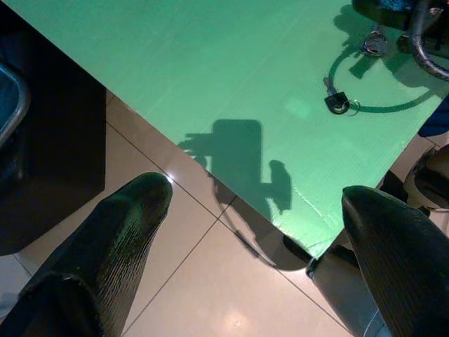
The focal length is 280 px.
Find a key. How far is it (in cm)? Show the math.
Location: (337, 102)
Endpoints: (323, 78), (343, 112)
Size in pixels = √((343 - 323)² + (112 - 78)²) = 39 px
Actual size ≈ 3.9 cm
Distance from the camera = focal length × actual size / size in pixels = 280 × 3.9 / 39 = 28.0 cm
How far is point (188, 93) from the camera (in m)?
0.291
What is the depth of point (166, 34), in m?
0.306
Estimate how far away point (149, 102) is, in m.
0.295
